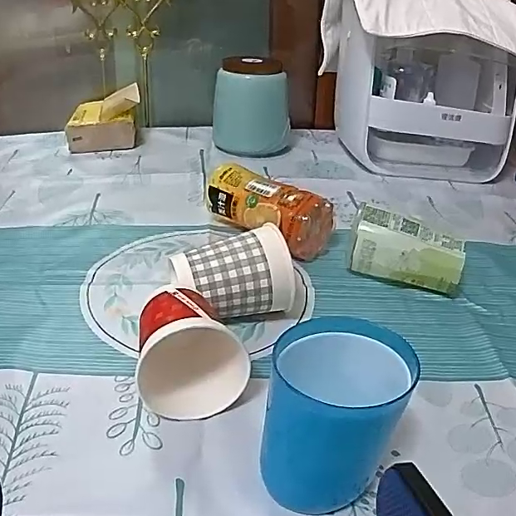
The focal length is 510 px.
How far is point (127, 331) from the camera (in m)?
0.41
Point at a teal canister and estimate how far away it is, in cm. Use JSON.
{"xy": [251, 110], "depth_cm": 66.2}
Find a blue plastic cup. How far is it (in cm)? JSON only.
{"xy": [332, 416], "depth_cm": 21.4}
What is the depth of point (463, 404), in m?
0.34
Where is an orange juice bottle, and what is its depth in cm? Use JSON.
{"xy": [270, 207], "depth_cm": 47.1}
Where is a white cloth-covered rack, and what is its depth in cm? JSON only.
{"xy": [432, 90], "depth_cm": 59.4}
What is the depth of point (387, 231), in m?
0.42
